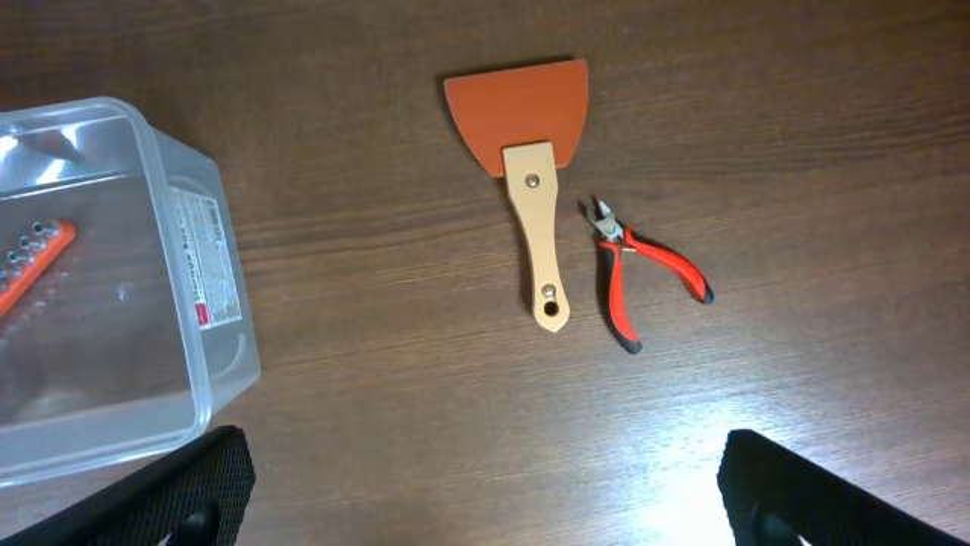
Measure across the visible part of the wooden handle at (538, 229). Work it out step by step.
Physical size ≈ 12.9 cm
Edges: (526, 144), (553, 330)
Apparent size = √((553 − 526)² + (330 − 144)²) = 188 px
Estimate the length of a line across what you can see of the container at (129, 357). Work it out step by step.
Physical size ≈ 17.9 cm
Edges: (130, 105), (130, 458)
Apparent size = 458 − 105 = 353 px
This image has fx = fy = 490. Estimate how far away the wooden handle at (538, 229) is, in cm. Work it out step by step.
Depth = focal length × physical size ÷ apparent size = 490 × 12.9 ÷ 188 = 33.6 cm
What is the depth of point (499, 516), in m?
0.360
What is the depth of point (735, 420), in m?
0.362
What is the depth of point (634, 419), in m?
0.360
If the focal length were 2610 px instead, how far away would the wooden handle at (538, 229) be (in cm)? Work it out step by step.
Depth = focal length × physical size ÷ apparent size = 2610 × 12.9 ÷ 188 = 179.1 cm
